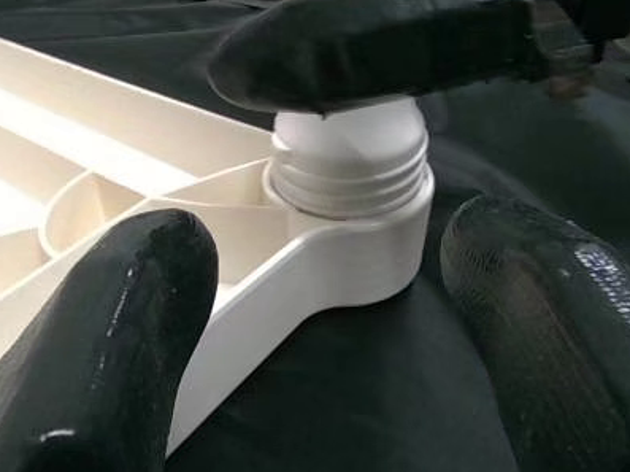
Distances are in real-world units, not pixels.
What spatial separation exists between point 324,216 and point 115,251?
0.12 m

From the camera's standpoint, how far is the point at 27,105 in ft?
1.03

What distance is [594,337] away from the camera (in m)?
0.06

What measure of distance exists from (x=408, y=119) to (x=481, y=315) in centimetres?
10.4

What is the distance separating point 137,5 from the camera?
0.45m

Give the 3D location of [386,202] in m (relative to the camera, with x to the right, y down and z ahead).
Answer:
(0.020, -0.010, 0.186)

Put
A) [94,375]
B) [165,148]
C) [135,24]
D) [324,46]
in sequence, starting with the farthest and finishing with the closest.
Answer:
[135,24] > [165,148] > [324,46] > [94,375]

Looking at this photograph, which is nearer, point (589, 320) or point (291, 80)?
point (589, 320)

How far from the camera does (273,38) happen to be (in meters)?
0.13

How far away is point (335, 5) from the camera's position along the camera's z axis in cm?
12.5

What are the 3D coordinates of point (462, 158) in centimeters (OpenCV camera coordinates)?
(6.0, -3.2, 26.8)

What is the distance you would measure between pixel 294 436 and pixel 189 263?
98 mm

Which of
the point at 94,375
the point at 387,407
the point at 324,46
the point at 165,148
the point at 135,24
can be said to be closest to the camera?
the point at 94,375

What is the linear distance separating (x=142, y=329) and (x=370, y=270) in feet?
0.44

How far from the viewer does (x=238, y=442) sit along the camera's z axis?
169 mm

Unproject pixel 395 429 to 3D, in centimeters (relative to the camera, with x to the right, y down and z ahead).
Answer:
(2.1, 5.0, 17.3)

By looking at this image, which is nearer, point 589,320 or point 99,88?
point 589,320

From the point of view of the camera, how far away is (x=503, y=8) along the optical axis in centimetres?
12.7

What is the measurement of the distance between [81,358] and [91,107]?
242mm

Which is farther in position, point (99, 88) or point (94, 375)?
point (99, 88)

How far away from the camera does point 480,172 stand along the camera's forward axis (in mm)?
259

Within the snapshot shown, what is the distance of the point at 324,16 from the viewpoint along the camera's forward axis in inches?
4.92

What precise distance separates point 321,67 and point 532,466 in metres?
0.08
